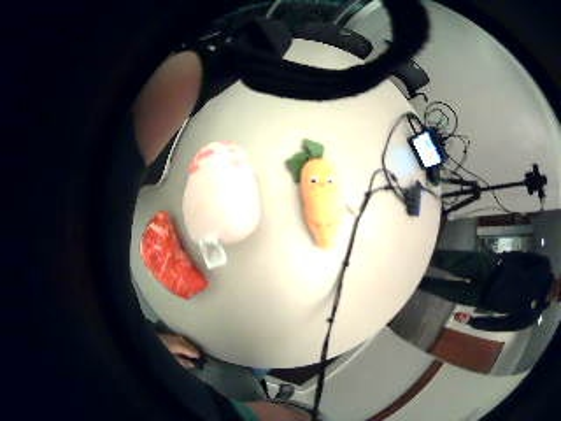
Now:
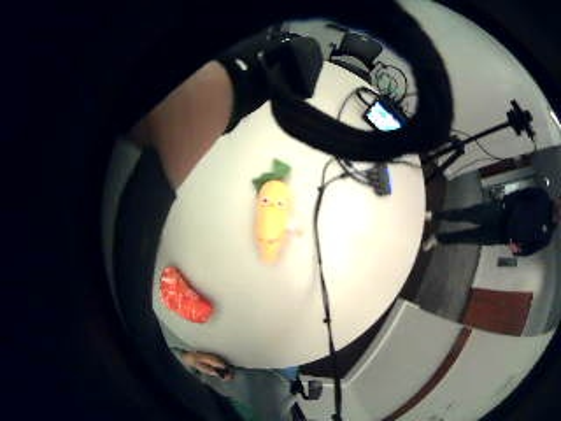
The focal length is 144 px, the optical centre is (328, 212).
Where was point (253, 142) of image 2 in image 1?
[317, 123]
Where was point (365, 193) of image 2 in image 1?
[399, 209]
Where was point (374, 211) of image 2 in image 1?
[402, 228]
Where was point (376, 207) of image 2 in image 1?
[404, 225]
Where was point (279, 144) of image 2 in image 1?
[342, 136]
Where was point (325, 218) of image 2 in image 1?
[365, 220]
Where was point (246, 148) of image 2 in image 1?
[309, 125]
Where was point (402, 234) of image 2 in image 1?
[416, 255]
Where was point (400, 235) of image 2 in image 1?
[414, 256]
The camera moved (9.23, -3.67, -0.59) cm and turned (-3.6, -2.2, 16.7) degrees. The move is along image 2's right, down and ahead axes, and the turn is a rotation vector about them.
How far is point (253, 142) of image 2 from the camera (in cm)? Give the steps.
In image 1: (317, 123)
Lens distortion: too large to triangulate
Estimated depth ≈ 25.2 cm
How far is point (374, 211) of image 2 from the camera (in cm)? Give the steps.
In image 1: (402, 228)
Lens distortion: too large to triangulate
Estimated depth ≈ 33.3 cm
